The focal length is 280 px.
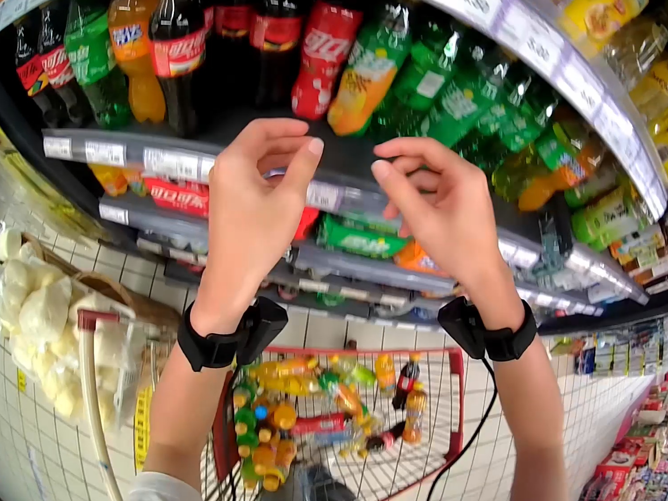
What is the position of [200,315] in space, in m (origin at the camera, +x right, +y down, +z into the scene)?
(-0.099, 0.048, 0.186)

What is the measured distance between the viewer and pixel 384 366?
0.757m

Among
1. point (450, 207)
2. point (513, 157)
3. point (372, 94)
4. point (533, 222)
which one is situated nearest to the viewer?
point (450, 207)

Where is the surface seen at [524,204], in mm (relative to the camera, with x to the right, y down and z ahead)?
(371, -90, 443)

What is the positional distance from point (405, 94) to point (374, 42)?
8.2 centimetres

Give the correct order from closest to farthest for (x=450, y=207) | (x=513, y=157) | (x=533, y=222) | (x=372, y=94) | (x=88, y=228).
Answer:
(x=450, y=207)
(x=372, y=94)
(x=513, y=157)
(x=533, y=222)
(x=88, y=228)

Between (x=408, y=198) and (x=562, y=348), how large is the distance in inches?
66.91

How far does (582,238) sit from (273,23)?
60.4 centimetres

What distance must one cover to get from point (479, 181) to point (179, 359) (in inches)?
11.52

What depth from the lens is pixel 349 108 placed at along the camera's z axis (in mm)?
328

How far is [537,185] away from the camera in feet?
1.315

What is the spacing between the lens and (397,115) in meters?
0.332

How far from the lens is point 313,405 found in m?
0.803

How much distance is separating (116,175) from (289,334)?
1.027 meters

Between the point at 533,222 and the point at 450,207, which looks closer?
the point at 450,207

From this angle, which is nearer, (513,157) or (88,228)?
(513,157)

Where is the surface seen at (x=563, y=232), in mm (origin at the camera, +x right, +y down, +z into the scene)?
(441, -34, 395)

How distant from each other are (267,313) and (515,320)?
0.212 metres

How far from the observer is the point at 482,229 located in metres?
0.176

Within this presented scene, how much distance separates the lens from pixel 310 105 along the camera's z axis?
0.346 metres

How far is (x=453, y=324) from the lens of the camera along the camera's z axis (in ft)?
0.792

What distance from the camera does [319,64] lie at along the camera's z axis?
0.927 ft

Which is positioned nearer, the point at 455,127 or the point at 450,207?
the point at 450,207
